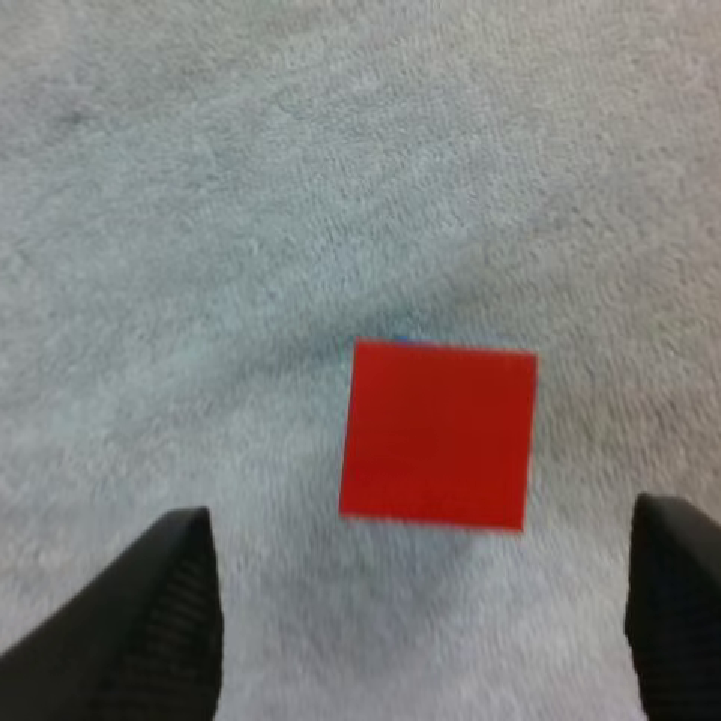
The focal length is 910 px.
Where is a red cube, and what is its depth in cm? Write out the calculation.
Position in the image: (440, 416)
Opposite edges: (348, 426), (530, 442)
Apparent span = sqrt((530 - 348)^2 + (442 - 426)^2) = 183 px
Physical span: about 4.0 cm
Depth = focal length * physical span / apparent span = 910 * 4.0 / 183 = 19.9 cm
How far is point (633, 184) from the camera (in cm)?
27.5
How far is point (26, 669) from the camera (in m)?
0.081
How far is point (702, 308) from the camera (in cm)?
26.9
